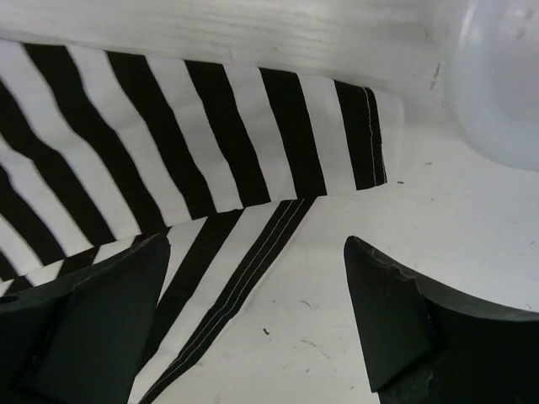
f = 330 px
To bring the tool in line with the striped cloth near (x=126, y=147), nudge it left.
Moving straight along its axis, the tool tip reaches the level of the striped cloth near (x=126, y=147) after 0.08 m.
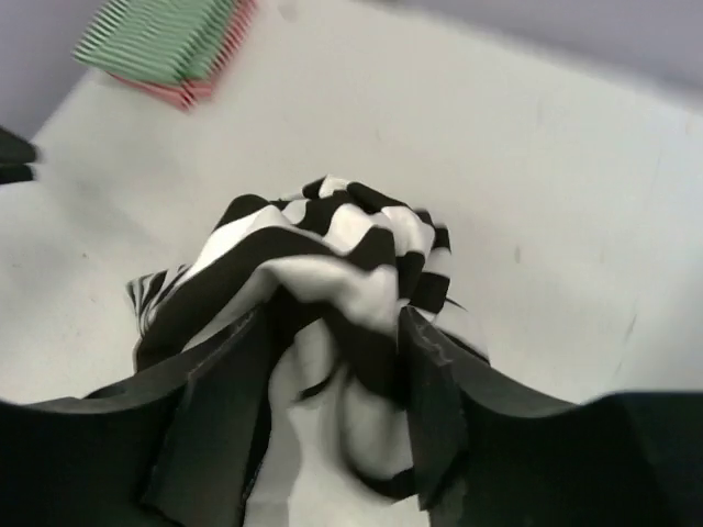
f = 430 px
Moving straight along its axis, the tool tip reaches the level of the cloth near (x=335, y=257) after 0.01 m.
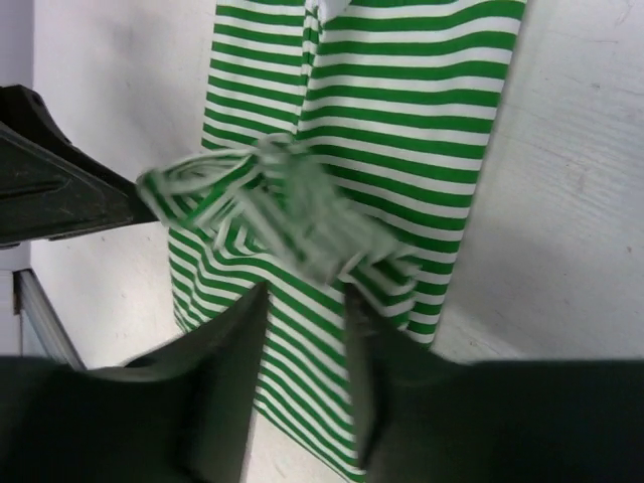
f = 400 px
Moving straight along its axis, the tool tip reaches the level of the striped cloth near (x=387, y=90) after 0.09 m.
